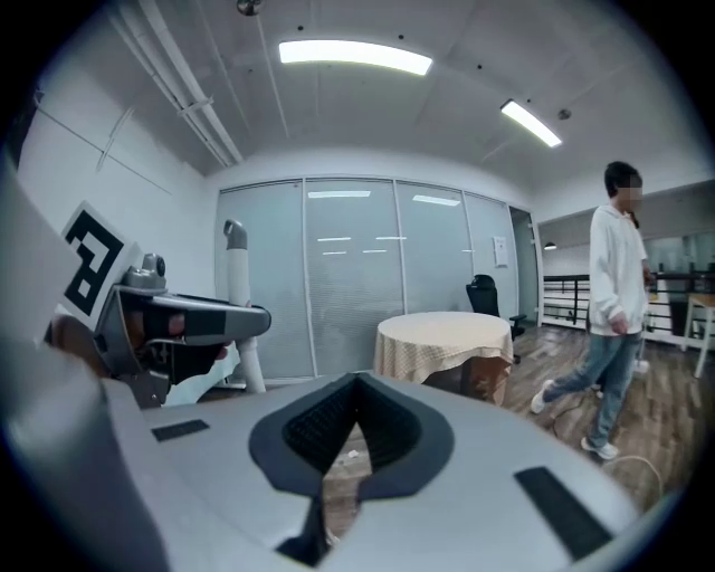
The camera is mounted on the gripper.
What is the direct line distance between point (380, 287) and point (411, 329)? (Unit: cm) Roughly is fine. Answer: 79
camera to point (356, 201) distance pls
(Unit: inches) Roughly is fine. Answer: 72
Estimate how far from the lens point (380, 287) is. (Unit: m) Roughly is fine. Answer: 1.89
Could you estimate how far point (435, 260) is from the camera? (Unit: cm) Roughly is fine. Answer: 200
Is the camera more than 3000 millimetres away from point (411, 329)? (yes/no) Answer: No.
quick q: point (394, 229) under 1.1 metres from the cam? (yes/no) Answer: No.
